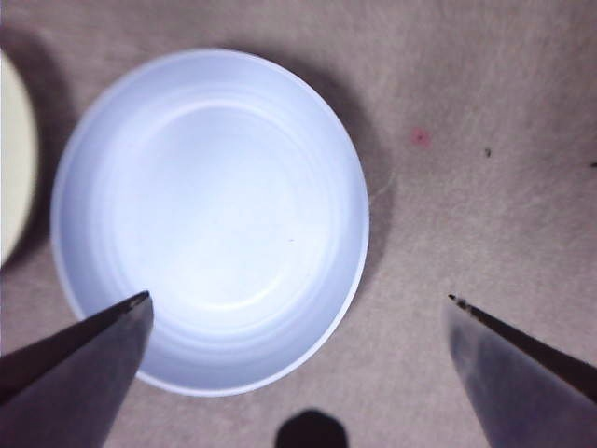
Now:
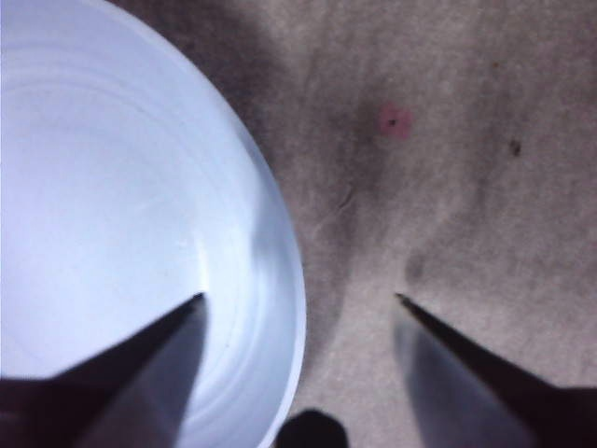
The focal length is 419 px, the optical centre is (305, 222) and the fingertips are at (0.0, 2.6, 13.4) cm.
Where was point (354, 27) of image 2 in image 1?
[400, 89]
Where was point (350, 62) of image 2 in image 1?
[397, 105]
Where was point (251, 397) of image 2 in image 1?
[320, 309]
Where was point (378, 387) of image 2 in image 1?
[406, 305]
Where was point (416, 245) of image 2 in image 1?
[432, 207]
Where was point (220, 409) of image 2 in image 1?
[298, 320]
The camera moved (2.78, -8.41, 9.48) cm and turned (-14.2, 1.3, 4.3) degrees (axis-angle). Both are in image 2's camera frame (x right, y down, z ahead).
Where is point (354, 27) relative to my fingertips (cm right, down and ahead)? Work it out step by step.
In image 1: (400, 89)
Lens distortion: small
Without the rotation = (400, 89) rotated by (14.2, -1.3, -4.3) degrees = (385, -44)
Disparity in y = -44 - 27 = -71 px
Pixels from centre = -44 - 222 = -266 px
Depth = (focal length * move down - pixels from centre * move ahead) / disparity = (419 * (-8.41) - (-266) * 9.48) / (-71) = (-3523.79 - (-2521.68)) / (-71) = -1002.11 / (-71) = 14.1 cm
Right of the camera = (x - centre x) * depth / focal length = (354 - 305) * 14.1 / 419 = 1.6 cm
Down from the camera = (y - centre y) * depth / focal length = (27 - 222) * 14.1 / 419 = -6.6 cm
Offset = (right, down, depth) - fingertips = (1.6, -6.6, 14.1) - (0.0, 2.6, 13.4) = (1.6, -9.2, 0.7) cm
Would closing now pinch that exact spot? no
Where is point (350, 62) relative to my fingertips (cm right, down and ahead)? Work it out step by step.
In image 1: (397, 105)
Lens distortion: small
Without the rotation = (397, 105) rotated by (14.2, -1.3, -4.3) degrees = (383, -24)
Disparity in y = -24 - 62 = -86 px
Pixels from centre = -24 - 222 = -246 px
Depth = (focal length * move down - pixels from centre * move ahead) / disparity = (419 * (-8.41) - (-246) * 9.48) / (-86) = (-3523.79 - (-2332.08)) / (-86) = -1191.71 / (-86) = 13.9 cm
Right of the camera = (x - centre x) * depth / focal length = (350 - 305) * 13.9 / 419 = 1.5 cm
Down from the camera = (y - centre y) * depth / focal length = (62 - 222) * 13.9 / 419 = -5.3 cm
Offset = (right, down, depth) - fingertips = (1.5, -5.3, 13.9) - (0.0, 2.6, 13.4) = (1.5, -7.9, 0.5) cm
Would closing now pinch that exact spot? no
